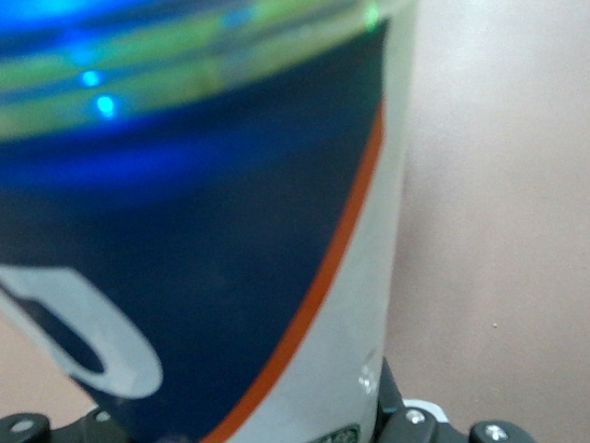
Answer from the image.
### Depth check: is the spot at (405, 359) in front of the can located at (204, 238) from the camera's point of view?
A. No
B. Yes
A.

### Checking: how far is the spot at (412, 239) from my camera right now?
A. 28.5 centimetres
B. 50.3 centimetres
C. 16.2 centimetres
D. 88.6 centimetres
A.

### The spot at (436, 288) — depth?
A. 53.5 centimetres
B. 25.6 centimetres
B.

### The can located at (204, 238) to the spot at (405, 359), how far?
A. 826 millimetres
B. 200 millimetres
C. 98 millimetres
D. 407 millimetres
B.

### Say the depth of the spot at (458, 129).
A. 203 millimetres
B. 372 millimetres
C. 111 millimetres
B.

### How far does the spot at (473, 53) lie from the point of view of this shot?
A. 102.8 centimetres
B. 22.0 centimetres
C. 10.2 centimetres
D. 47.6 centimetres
D.

